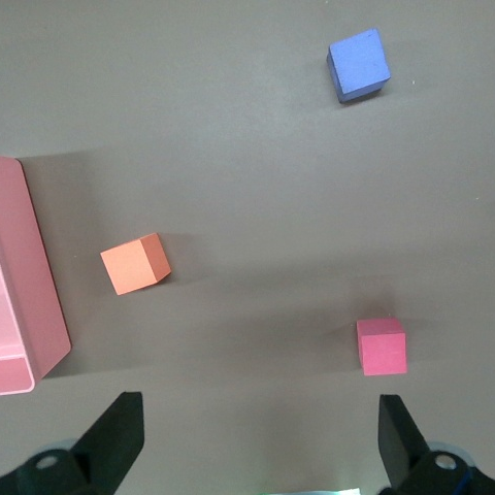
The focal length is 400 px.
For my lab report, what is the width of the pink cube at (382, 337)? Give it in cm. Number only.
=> 6.2
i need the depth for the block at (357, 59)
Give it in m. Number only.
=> 0.465
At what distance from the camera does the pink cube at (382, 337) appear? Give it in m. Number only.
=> 0.528
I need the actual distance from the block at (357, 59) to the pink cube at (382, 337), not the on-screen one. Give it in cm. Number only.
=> 34.7
